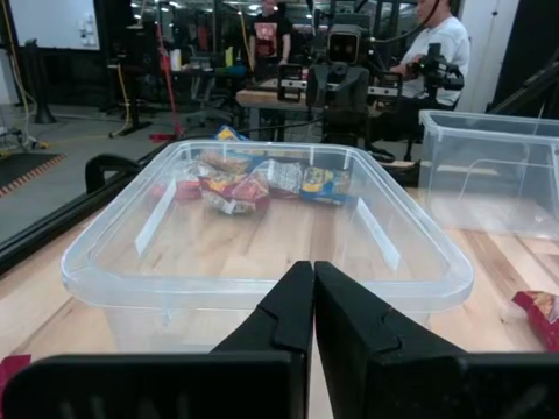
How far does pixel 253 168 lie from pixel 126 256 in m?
0.196

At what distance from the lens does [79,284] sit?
0.175m

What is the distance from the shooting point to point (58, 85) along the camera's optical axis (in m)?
5.085

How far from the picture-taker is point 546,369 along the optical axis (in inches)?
1.37

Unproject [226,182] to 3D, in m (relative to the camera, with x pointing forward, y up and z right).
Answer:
(0.410, 0.030, -0.057)

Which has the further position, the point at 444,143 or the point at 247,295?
the point at 444,143

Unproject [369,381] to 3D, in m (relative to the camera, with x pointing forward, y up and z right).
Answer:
(0.060, -0.027, 0.014)

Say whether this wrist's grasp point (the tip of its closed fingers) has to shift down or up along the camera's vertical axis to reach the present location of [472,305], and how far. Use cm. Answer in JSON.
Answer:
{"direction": "down", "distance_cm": 8.6}

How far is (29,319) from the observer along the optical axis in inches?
13.88

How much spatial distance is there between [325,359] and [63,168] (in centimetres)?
397.9

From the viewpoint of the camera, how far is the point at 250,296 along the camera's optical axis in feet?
0.566

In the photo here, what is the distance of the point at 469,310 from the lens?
1.335 feet

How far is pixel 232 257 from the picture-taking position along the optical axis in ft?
1.484

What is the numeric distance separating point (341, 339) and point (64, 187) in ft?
11.384

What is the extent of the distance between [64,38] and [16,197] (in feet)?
9.515

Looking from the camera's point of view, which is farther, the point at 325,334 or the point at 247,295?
the point at 247,295

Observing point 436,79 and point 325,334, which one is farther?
point 436,79

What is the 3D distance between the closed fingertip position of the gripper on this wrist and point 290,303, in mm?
33

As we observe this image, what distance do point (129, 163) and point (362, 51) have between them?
44.2cm

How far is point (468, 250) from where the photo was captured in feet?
1.747

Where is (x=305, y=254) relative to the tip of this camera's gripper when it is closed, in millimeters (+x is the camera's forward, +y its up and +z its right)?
(358, -35, 23)

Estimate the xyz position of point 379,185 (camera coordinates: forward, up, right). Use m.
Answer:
(0.318, 0.020, 0.084)

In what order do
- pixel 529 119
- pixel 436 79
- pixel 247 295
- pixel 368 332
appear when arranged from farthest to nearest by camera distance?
pixel 436 79, pixel 529 119, pixel 247 295, pixel 368 332

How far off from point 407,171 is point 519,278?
0.359 metres

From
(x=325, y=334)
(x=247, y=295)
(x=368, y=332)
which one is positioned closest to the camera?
(x=368, y=332)

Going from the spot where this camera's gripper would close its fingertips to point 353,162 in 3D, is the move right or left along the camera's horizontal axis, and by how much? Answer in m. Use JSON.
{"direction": "right", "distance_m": 0.068}

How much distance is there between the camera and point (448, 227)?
0.605 meters
